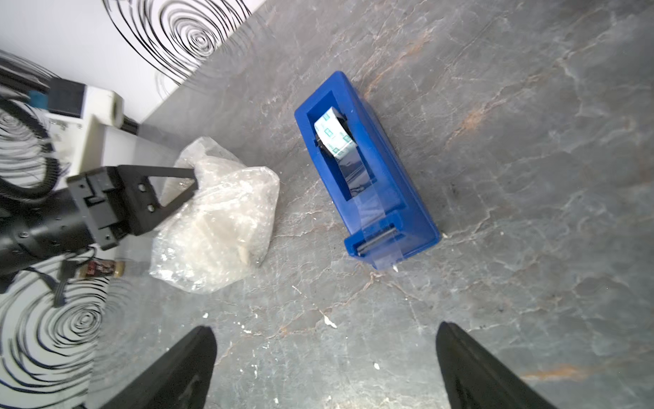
At which pixel can you see the plastic bag, and how far away, in millimetres? (Use "n/a" if it's out of view.) (x=217, y=230), 249 mm
Report the point-to-point distance between the spot at pixel (x=372, y=39) and the blue tape dispenser at (x=364, y=173). Reply in plain English. (Use "n/a" if it's out of view.) Estimated: 180 mm.
Point to the bubble wrap. (Use "n/a" if it's out of view.) (x=220, y=194)
What's the depth to the spot at pixel (x=420, y=97)? Reply in plain English. Estimated at 228 mm.
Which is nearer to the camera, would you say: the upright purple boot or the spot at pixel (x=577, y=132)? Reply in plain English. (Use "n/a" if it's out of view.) n/a
Check whether the distance from the camera to the spot at pixel (x=430, y=59) exceeds 560 mm. Yes or no? no
